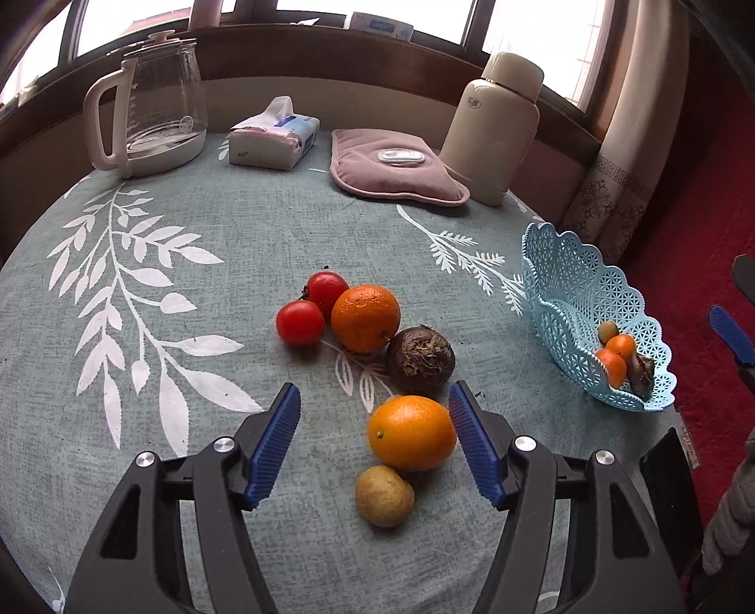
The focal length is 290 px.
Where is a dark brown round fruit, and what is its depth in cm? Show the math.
Pixel: (422, 359)
Opposite edges: (399, 388), (438, 332)
Size in the image = sqrt((438 - 399)^2 + (388 - 332)^2) = 68 px
Physical size: about 4.0 cm
Distance from the camera = focal length * physical size / size in the image = 290 * 4.0 / 68 = 17.1 cm
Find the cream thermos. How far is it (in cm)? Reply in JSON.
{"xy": [496, 128], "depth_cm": 31.8}
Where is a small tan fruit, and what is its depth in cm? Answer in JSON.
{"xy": [384, 495], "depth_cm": 10.3}
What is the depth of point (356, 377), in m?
0.16
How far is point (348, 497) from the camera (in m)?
0.12
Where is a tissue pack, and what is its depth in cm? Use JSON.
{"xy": [274, 135], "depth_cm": 28.8}
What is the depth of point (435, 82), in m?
0.46
